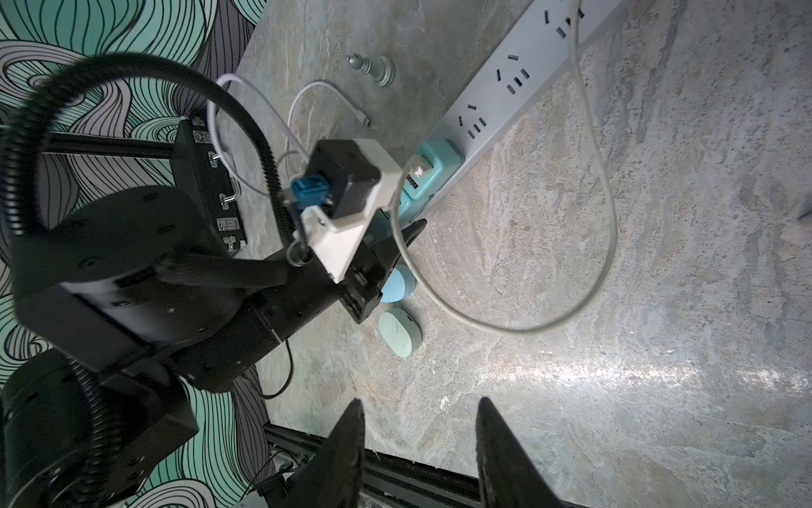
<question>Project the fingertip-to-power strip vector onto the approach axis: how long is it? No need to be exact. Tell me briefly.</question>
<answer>0.19 meters.</answer>
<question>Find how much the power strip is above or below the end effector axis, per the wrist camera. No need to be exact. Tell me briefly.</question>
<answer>0.11 meters up relative to the gripper axis.</answer>
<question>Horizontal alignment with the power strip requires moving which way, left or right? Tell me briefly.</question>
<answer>Easy: right.</answer>
